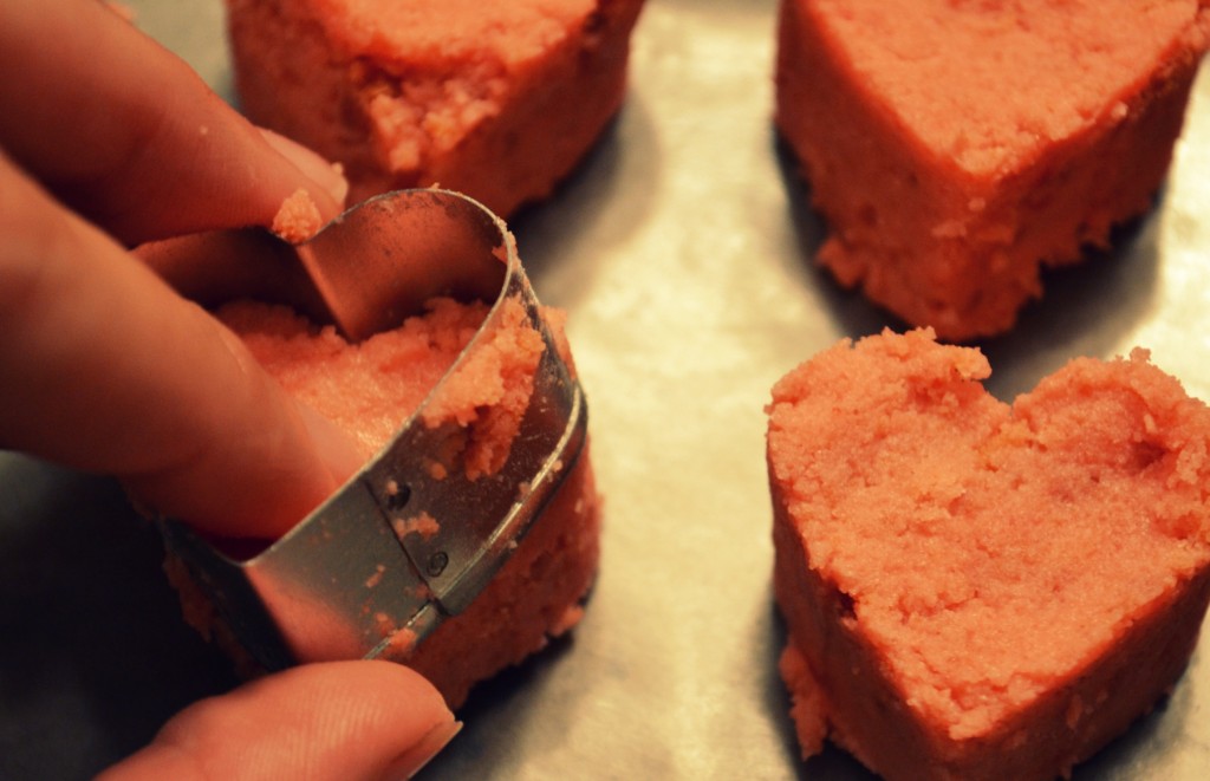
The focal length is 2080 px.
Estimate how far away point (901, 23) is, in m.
0.235
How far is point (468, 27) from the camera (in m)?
0.236
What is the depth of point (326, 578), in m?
0.192
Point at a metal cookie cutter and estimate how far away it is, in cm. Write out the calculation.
Pixel: (398, 483)
Endpoints: (330, 658), (486, 208)
Apparent span = √((486 − 330)² + (658 − 208)²) = 476 px
Physical span ≈ 4.6 cm
Depth = focal length × physical span ÷ apparent span = 2080 × 4.6 ÷ 476 = 20.1 cm
